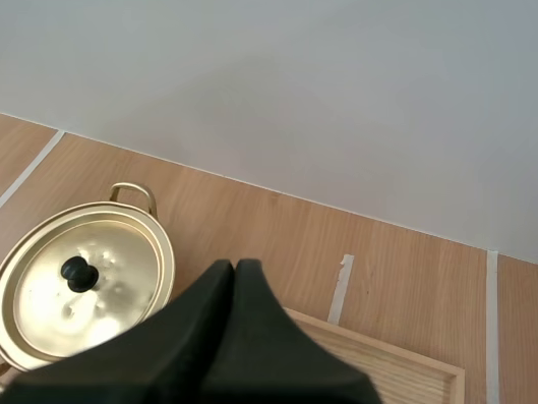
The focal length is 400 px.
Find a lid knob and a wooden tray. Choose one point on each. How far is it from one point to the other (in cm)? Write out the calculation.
Lid knob: at (80, 275), depth ~ 35.1 cm
Wooden tray: at (411, 380), depth ~ 38.0 cm
Difference across the image ~ 32.5 cm
Depth difference = 38.0 - 35.1 = 2.9 cm
Distance = sqrt(difference across the image**2 + depth difference**2) = sqrt(32.5**2 + 2.9**2) = 32.6 cm
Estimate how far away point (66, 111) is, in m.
0.546
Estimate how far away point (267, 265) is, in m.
0.463
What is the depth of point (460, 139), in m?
0.359
